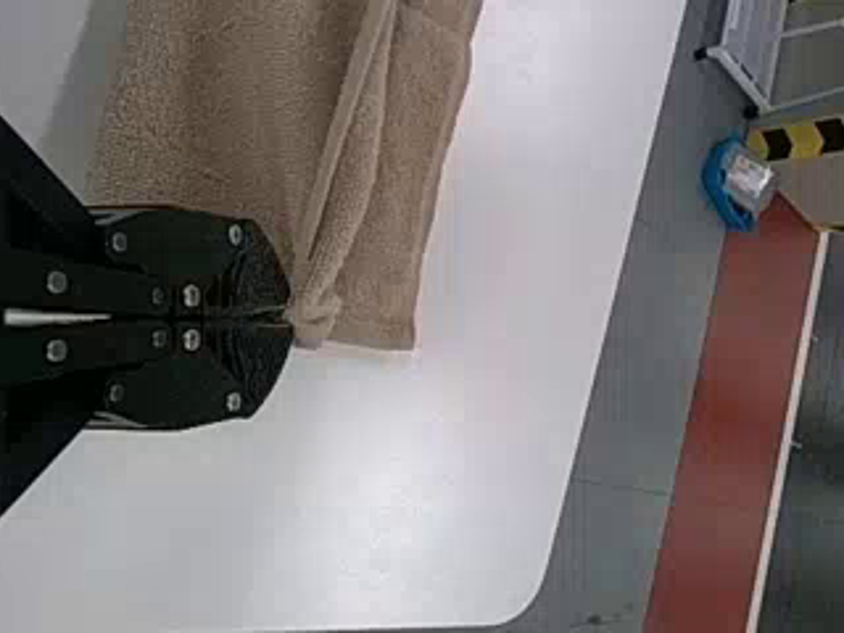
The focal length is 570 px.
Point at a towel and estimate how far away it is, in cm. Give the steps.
Pixel: (233, 120)
Opposite edges: (105, 111), (438, 180)
Apparent span = sqrt((438 - 105)^2 + (180 - 111)^2) = 340 px
True span ≈ 16.0 cm
Depth = focal length * true span / apparent span = 570 * 16.0 / 340 = 26.8 cm
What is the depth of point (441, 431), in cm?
35.6
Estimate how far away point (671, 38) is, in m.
0.49
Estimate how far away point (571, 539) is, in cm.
167.6
